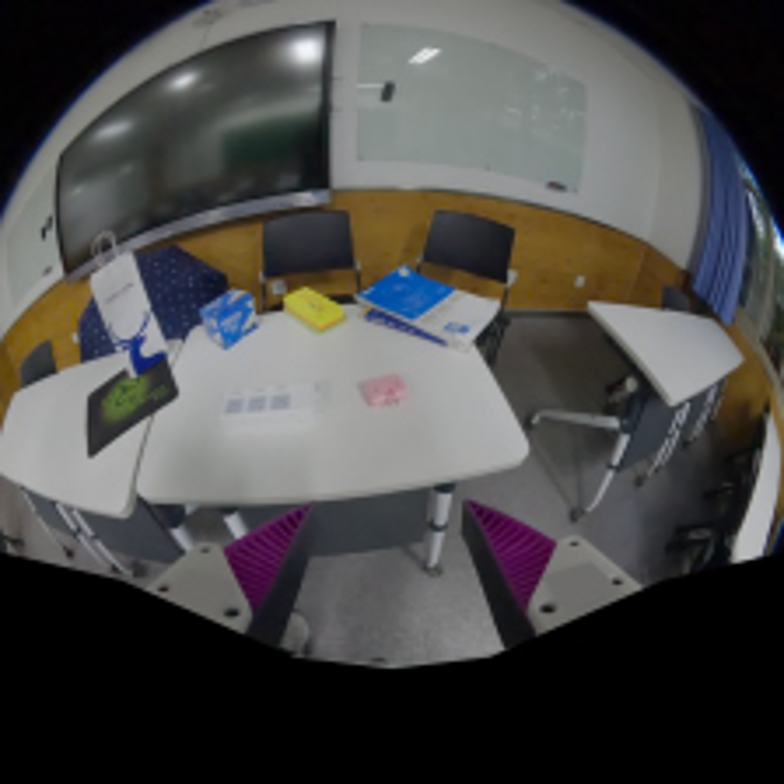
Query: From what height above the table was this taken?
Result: 16.4 inches
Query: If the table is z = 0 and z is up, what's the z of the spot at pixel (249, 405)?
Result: 1.2 inches
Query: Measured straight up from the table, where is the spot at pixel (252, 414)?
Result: 1.2 inches
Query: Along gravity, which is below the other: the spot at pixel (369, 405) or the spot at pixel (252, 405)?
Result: the spot at pixel (369, 405)
